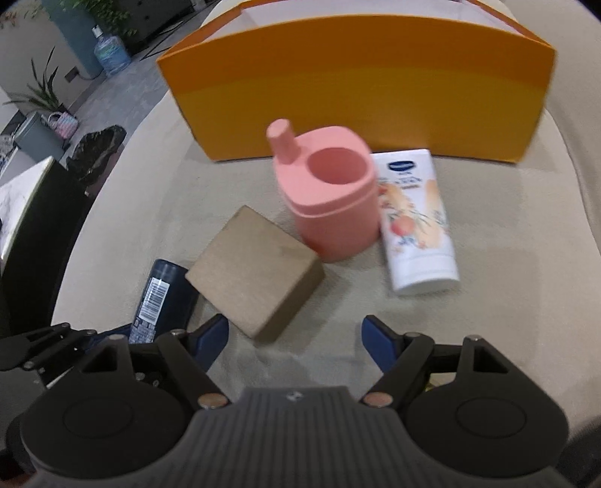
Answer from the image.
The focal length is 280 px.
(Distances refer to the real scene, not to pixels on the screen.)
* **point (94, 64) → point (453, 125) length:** 279.1 cm
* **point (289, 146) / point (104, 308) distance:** 22.3 cm
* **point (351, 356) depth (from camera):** 16.1 cm
